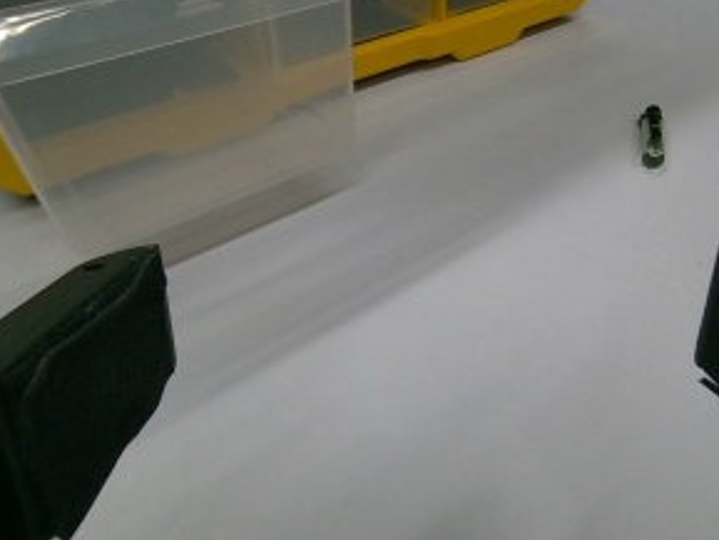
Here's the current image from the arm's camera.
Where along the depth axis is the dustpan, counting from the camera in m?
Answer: I can't tell, because I don't see any dustpan.
